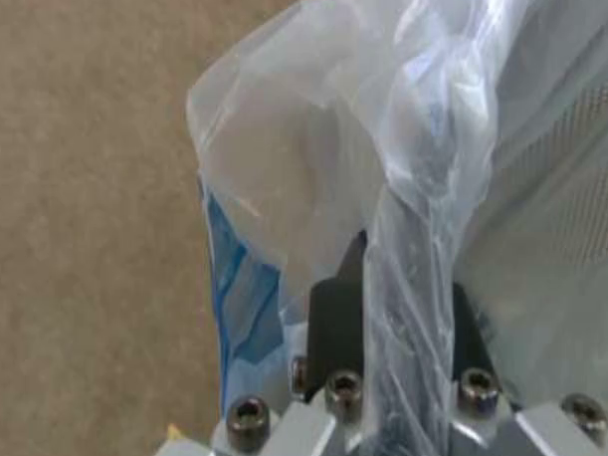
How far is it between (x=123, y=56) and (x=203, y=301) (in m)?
0.173

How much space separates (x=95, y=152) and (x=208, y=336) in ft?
0.464

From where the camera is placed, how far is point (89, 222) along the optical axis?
0.381 m

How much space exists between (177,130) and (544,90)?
1.009ft

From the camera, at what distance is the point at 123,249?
38.1cm

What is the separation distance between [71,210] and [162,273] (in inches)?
3.00

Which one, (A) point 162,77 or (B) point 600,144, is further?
(A) point 162,77

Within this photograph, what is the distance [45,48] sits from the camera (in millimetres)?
414

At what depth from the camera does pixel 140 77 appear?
426 millimetres

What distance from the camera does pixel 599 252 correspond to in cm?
21.6

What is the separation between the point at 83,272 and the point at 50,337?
0.041 meters

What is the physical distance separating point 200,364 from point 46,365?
105 millimetres

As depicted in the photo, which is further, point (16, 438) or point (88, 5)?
point (88, 5)

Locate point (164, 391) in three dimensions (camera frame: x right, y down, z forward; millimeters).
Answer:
(-102, 91, 359)

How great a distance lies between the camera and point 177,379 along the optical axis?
36.4cm

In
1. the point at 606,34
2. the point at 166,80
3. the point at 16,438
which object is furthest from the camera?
the point at 166,80

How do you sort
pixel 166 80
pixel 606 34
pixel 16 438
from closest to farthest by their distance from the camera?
pixel 606 34 < pixel 16 438 < pixel 166 80

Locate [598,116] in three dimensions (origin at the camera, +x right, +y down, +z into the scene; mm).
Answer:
(121, -34, 195)

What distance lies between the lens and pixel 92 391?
0.348 meters

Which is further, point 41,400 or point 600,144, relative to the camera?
point 41,400

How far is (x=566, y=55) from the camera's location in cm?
18.1

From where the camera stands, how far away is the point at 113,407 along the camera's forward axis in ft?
1.140

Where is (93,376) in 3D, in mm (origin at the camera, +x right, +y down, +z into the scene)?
(-150, 80, 351)
